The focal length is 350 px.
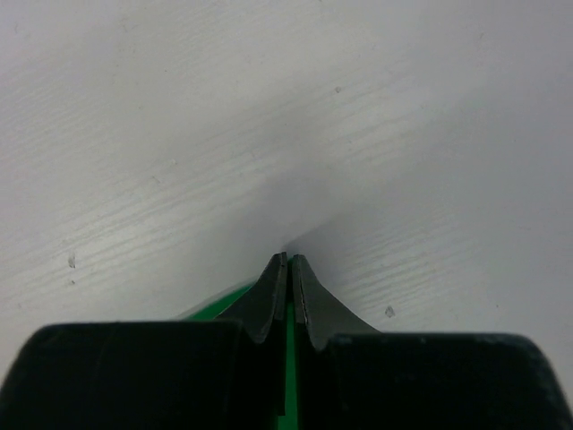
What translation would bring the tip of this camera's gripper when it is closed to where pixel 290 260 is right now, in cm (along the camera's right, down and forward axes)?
(0.0, -0.1, -0.1)

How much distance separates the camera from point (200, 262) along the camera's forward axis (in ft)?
0.505

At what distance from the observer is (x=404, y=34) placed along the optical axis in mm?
138

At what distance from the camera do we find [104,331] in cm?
3.4

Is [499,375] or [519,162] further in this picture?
[519,162]

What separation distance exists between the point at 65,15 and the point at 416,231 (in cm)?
16.6

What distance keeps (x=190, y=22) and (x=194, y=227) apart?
82 millimetres

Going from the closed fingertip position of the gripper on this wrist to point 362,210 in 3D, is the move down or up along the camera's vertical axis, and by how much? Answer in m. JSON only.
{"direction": "up", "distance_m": 0.022}

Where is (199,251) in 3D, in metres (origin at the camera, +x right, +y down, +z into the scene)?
(-0.041, 0.013, 0.153)

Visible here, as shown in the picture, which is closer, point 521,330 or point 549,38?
point 549,38

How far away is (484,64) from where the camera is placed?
140 millimetres

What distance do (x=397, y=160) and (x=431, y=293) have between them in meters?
0.061

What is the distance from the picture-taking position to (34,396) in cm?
3.0

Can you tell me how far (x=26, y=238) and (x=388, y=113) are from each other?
0.164 meters

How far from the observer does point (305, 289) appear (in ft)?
0.336

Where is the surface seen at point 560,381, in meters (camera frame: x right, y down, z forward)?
(0.124, 0.074, 0.162)

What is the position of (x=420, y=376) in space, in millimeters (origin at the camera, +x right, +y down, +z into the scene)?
(11, 14, 31)

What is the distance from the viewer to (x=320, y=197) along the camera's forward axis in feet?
0.489

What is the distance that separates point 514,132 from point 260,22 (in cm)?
11.2

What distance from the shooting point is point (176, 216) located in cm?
15.0

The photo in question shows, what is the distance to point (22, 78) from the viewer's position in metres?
0.140

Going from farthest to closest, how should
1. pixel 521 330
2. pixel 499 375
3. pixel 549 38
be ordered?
pixel 521 330, pixel 549 38, pixel 499 375

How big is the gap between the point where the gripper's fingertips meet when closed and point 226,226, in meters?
0.031

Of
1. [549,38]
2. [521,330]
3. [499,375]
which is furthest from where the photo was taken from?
[521,330]

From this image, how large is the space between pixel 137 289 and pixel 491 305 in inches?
6.26

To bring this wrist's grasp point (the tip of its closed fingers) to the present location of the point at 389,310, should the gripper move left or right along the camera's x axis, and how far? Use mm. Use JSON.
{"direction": "right", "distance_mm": 44}
